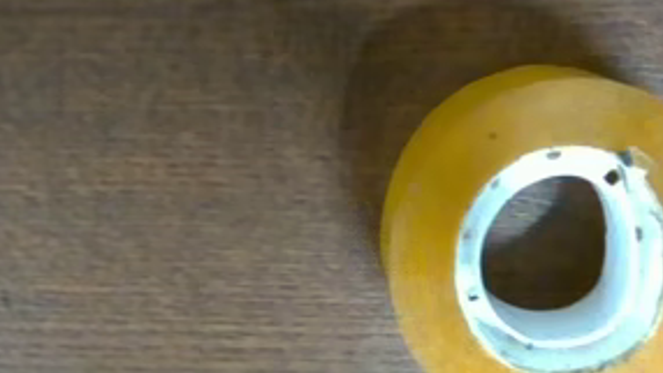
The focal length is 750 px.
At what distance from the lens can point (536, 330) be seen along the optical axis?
127 millimetres

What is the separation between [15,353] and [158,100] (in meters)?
0.060

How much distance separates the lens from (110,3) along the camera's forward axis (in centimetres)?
12.7

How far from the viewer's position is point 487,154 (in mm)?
114

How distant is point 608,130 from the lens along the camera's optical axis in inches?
4.43

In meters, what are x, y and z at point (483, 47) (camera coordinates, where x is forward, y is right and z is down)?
(0.129, 0.025, -0.023)

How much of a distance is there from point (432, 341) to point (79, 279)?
0.067 metres

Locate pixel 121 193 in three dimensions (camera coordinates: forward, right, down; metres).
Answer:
(0.136, -0.039, 0.001)

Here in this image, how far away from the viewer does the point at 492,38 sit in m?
0.128

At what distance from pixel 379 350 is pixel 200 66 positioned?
2.47 inches

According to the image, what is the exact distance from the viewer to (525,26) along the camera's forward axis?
12.8 cm

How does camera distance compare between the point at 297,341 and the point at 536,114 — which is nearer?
the point at 536,114

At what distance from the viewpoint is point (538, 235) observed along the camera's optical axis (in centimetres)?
13.7

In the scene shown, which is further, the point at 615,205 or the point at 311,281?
the point at 311,281

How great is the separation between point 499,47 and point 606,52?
1.8 centimetres

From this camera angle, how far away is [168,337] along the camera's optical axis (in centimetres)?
14.4

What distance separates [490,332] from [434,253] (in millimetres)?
17

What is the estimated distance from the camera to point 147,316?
14.3cm

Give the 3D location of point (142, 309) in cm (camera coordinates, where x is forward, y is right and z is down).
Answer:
(14.2, -3.6, 2.4)

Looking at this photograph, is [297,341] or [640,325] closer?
[640,325]
